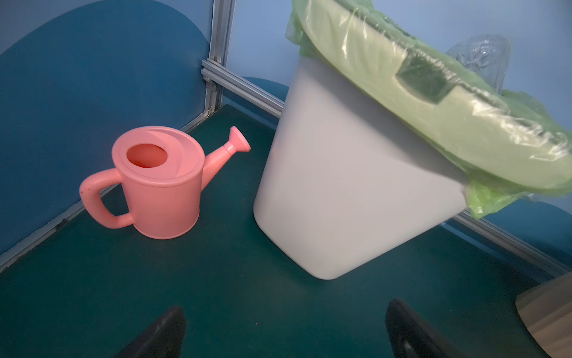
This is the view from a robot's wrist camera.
Question: how much further back is the surface at x=279, y=256 compared to the surface at x=142, y=140
1) 183 mm 2) 109 mm
Answer: 2)

Question: Say the depth of the surface at x=124, y=101.
1) 464 mm 2) 314 mm 3) 688 mm
Answer: 2)

Question: Find the real distance, not the image one, between the surface at x=279, y=256 and the surface at x=142, y=140.
1) 546 mm 2) 249 mm 3) 1199 mm 4) 2631 mm
Answer: 2)

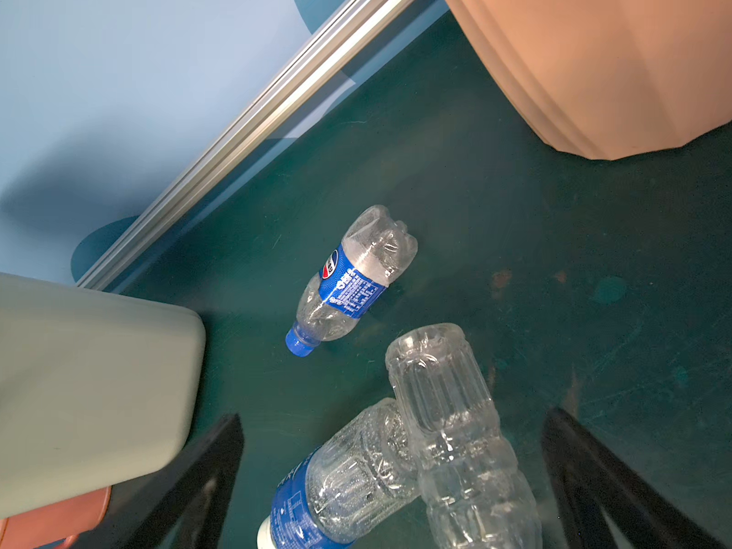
Question: Say the depth of the surface at x=652, y=305.
1) 180 mm 2) 334 mm 3) 97 mm
Answer: 1)

Question: Find the real distance, not the image one, between the surface at x=335, y=474 and the surface at x=700, y=359.
1) 230 mm 2) 333 mm 3) 158 mm
Answer: 1)

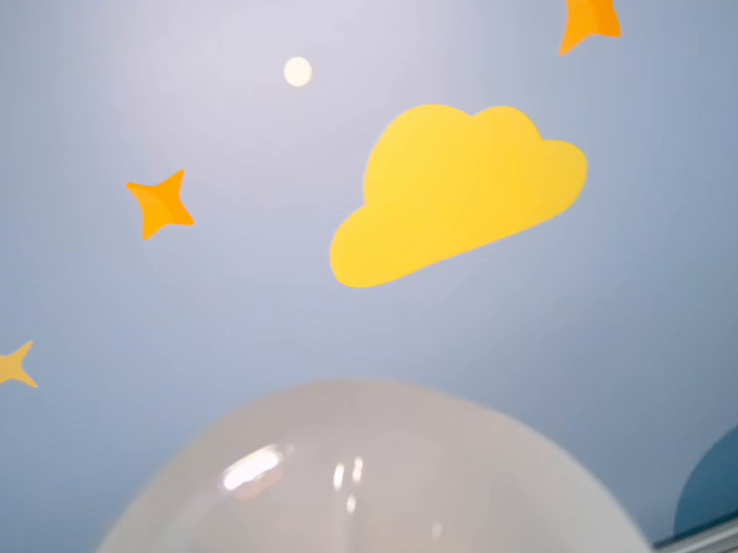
Question: Say the depth of the surface at x=643, y=76.
1) 472 mm 2) 1874 mm 3) 1184 mm 4) 747 mm
Answer: 1)

Question: Find the real distance, not the image one, between the surface at x=21, y=296 and the surface at x=49, y=389.
1) 137 mm 2) 81 mm
Answer: 2)

